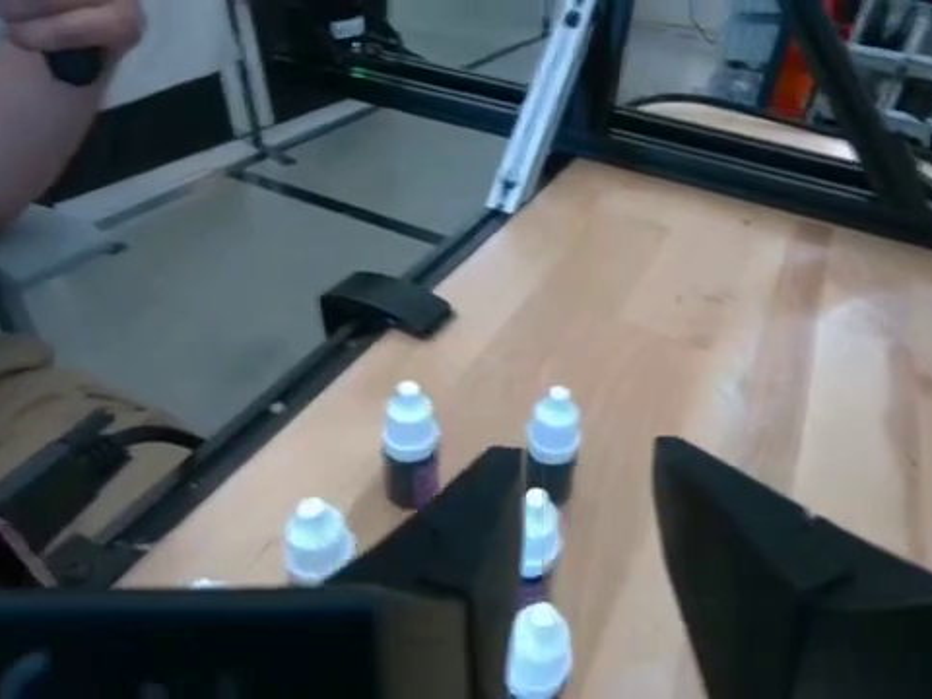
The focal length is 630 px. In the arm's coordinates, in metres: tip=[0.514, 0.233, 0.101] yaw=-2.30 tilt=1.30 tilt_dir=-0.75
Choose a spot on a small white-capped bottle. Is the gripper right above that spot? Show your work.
Small white-capped bottle: pixel (321, 544)
Going straight down, the gripper lands at: (556, 642)
Error right in the picture ≈ -0.060 m
Error up in the picture ≈ 0.023 m
Picture right, in the arm's axes = (cos(yaw), sin(yaw)) = (cos(-2.30), sin(-2.30)) = (-0.666, -0.746)
Picture up, in the arm's axes = (-sin(yaw), cos(yaw)) = (0.746, -0.666)
Move = error right · picture right + error up · picture up = -0.060 · (-0.666, -0.746) + 0.023 · (0.746, -0.666) = (0.057, 0.029) m
New position = tip + move = (0.514, 0.233) + (0.057, 0.029) = (0.571, 0.262) m
Length of the move = √(0.057² + 0.029²) = 0.064 m
Lined up (within 0.02 m)? 0.064 ≥ 0.02, so no
